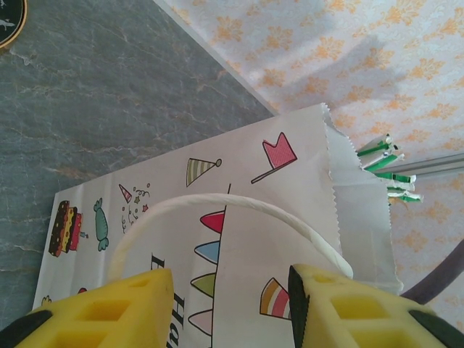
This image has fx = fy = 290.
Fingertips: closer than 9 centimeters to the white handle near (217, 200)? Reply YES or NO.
YES
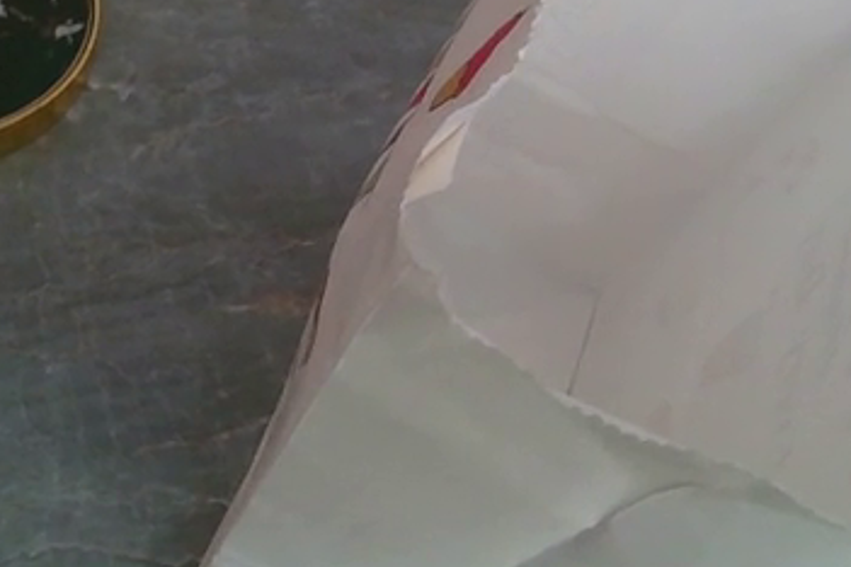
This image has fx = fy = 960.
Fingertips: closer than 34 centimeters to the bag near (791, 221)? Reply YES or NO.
YES
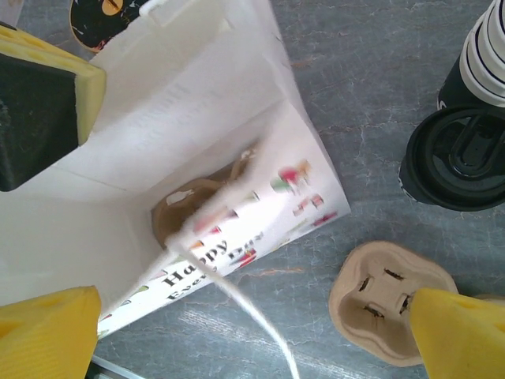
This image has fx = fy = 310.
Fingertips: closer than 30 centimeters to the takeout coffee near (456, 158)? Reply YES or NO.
YES
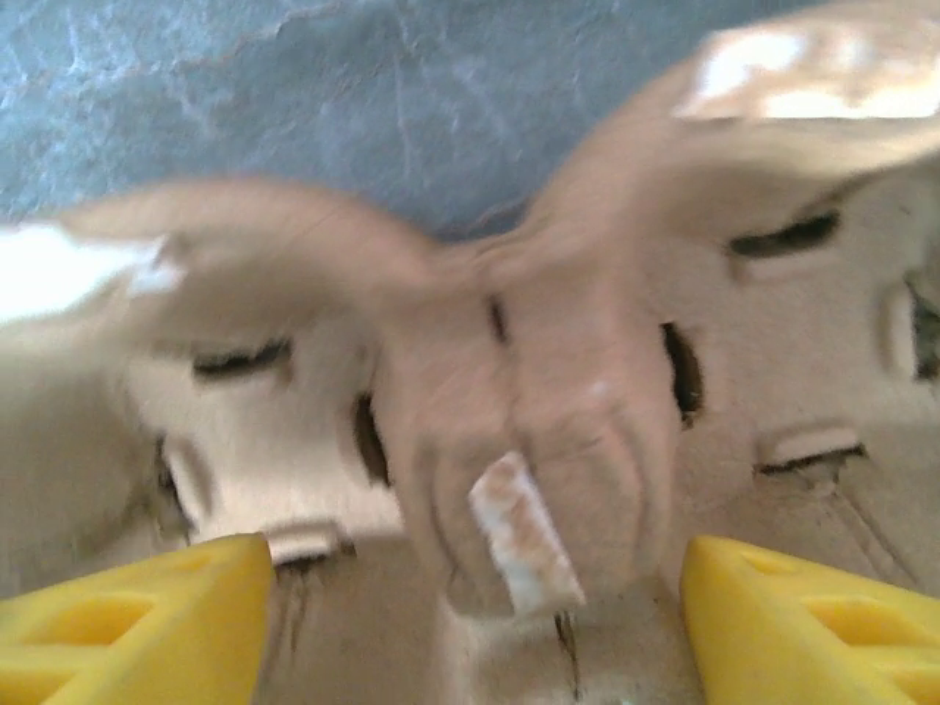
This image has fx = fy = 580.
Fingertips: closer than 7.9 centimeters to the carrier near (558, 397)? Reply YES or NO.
YES
